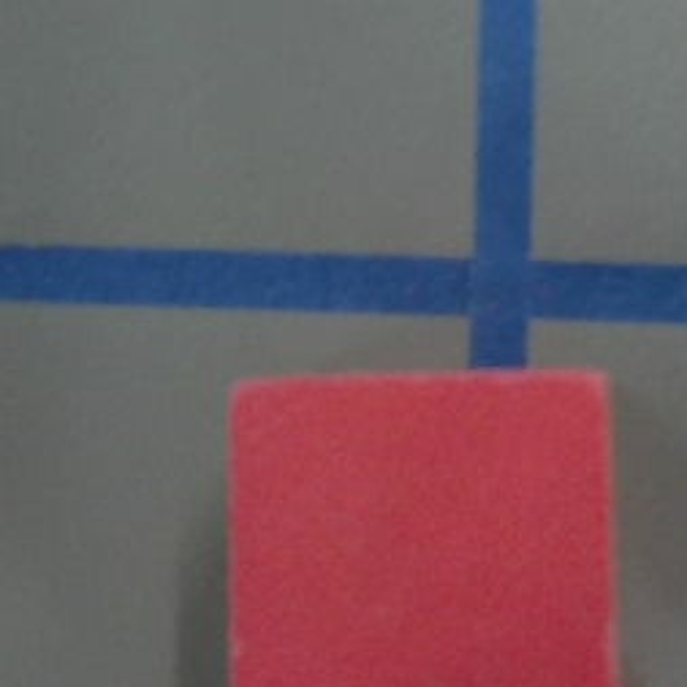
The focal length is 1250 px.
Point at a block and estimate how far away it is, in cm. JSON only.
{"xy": [422, 517], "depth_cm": 16.4}
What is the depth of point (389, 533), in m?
0.165
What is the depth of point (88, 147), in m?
0.222
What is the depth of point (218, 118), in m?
0.221
